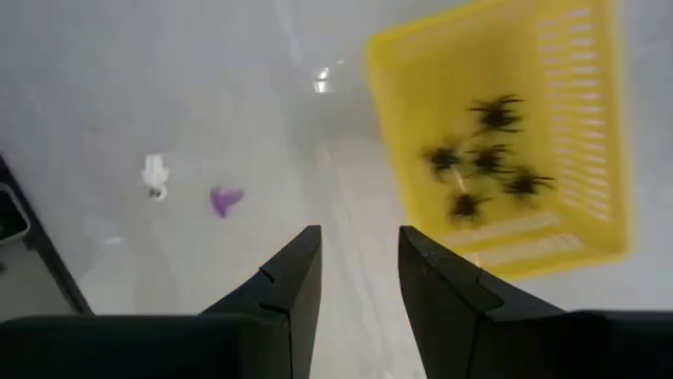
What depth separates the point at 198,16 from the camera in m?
0.228

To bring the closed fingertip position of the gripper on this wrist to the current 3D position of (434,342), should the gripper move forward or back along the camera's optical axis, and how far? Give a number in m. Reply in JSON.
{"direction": "back", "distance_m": 0.030}

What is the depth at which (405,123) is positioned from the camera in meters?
0.227

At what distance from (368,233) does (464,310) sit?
0.195 metres

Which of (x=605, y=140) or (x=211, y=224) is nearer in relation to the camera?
(x=605, y=140)

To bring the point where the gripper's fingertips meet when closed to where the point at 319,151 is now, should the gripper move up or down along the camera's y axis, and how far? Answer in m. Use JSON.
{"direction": "up", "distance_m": 0.045}

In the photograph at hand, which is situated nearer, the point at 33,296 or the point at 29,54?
the point at 29,54

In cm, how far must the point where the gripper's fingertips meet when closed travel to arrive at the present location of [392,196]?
14.5

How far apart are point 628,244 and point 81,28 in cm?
37.0

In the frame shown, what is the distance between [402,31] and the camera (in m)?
0.166

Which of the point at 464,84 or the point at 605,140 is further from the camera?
the point at 464,84

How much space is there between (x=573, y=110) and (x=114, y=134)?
12.28 inches

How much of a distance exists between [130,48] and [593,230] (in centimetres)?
32.3

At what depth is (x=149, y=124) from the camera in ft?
0.836

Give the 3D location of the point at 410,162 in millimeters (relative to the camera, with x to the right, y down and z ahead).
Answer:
(52, -18, 234)

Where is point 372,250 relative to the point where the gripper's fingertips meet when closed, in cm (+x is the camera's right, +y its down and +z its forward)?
(1.9, 2.9, 15.5)

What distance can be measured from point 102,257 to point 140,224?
5.3 cm

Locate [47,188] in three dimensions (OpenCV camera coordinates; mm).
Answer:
(-238, 0, 282)

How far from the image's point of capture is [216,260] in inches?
11.15

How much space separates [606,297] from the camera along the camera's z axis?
25.5 centimetres

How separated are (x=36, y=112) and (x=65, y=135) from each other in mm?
27

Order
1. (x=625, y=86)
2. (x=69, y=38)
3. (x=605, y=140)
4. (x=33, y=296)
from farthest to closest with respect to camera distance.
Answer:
1. (x=33, y=296)
2. (x=69, y=38)
3. (x=625, y=86)
4. (x=605, y=140)

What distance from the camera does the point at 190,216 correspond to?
27.4cm

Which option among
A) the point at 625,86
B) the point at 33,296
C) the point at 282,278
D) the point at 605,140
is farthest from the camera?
the point at 33,296

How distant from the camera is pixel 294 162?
0.821 ft

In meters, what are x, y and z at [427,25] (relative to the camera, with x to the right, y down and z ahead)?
(0.045, -0.079, 0.166)

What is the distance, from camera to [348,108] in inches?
9.23
